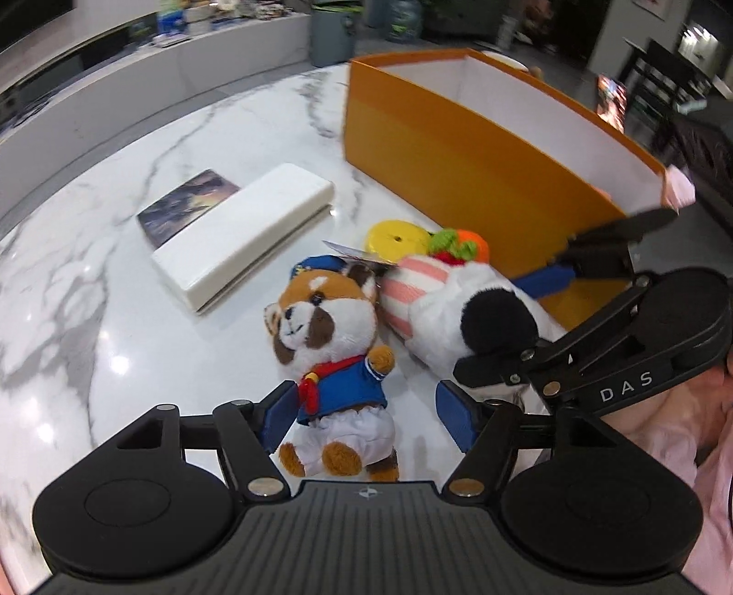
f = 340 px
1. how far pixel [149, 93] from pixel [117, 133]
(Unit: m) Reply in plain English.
About 0.228 m apart.
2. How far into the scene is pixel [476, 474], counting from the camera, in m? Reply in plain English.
Approximately 0.063 m.
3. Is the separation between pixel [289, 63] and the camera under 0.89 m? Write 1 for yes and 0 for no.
0
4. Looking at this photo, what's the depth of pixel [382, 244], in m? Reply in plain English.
Roughly 0.260 m from the viewpoint.
